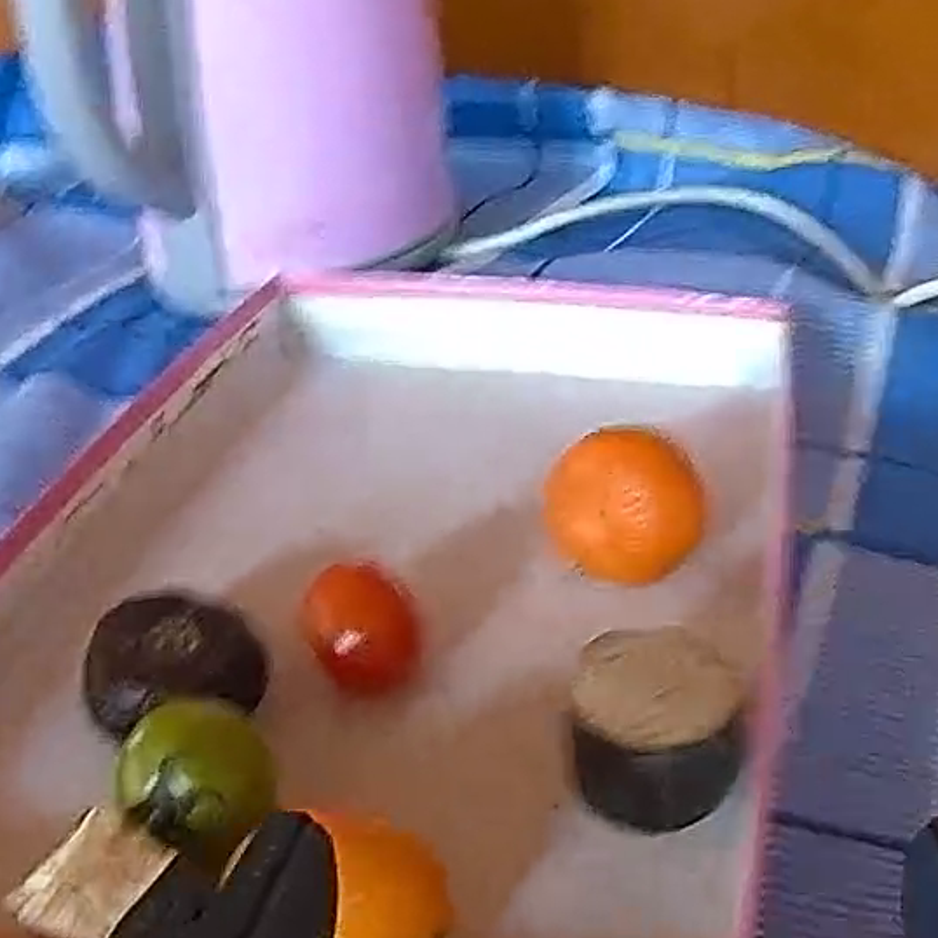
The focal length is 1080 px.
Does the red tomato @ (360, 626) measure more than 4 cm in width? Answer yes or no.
no
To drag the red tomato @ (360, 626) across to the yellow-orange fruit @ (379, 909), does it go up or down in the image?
down
